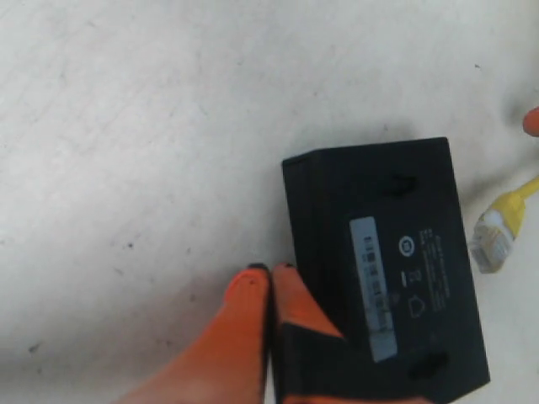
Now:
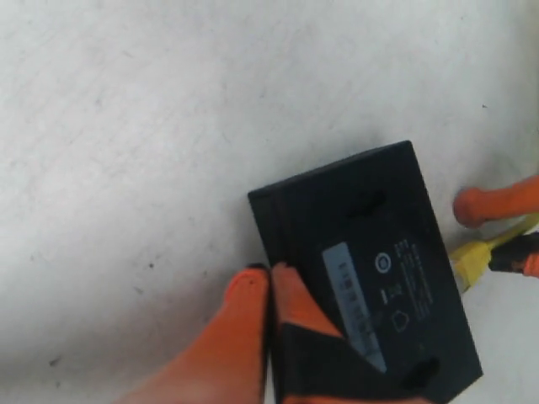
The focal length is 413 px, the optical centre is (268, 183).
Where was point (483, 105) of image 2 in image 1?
[476, 65]
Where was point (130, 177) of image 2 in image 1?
[102, 154]
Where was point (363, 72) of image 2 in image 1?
[347, 35]
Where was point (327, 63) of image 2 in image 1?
[308, 27]
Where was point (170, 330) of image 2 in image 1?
[155, 310]
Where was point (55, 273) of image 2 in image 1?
[27, 258]
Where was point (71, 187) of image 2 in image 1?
[38, 167]
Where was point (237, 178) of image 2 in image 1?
[218, 151]
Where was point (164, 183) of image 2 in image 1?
[139, 159]
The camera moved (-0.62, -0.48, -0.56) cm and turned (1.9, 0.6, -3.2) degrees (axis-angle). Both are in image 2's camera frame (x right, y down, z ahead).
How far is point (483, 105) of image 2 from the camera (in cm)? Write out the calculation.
Same point in image 1: (476, 65)
Lens distortion: small
Corrected for the turn = (476, 65) rotated by (-1.9, -0.6, 3.2) degrees = (475, 92)
Shift in y = 92 - 105 = -13 px
Pixels from centre = 92 - 183 = -91 px
Depth = (focal length × move down - pixels from centre × move ahead) / shift = (413 × (-0.48) - (-91) × (-0.56)) / (-13) = (-198.24 - 50.96) / (-13) = -249.2 / (-13) = 19.2 cm
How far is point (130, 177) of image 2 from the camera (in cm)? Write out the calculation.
Same point in image 1: (102, 154)
Lens distortion: small
Corrected for the turn = (102, 154) rotated by (-1.9, -0.6, 3.2) degrees = (99, 158)
Shift in x = 99 - 130 = -31 px
Pixels from centre = 99 - 268 = -169 px
Depth = (focal length × move right - pixels from centre × move ahead) / shift = (413 × (-0.62) - (-169) × (-0.56)) / (-31) = (-256.06 - 94.64) / (-31) = -350.7 / (-31) = 11.3 cm
